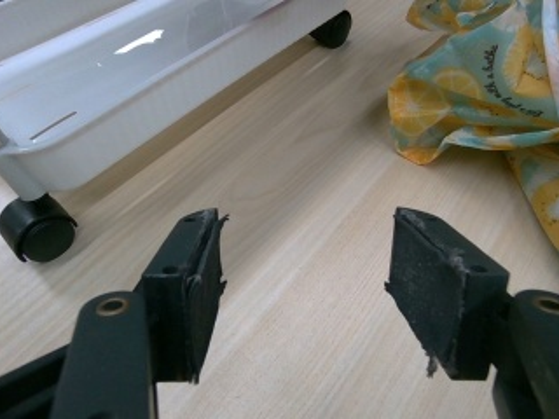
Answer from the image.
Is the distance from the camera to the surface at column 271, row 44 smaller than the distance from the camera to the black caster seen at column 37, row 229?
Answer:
No
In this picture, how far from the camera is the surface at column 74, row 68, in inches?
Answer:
It's roughly 12.2 in from the lens.
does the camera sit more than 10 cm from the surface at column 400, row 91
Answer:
Yes
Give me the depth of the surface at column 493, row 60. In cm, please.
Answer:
Around 21.0 cm.
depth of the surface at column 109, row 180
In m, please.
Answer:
That's 0.274 m.
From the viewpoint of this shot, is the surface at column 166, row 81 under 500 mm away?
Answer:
Yes
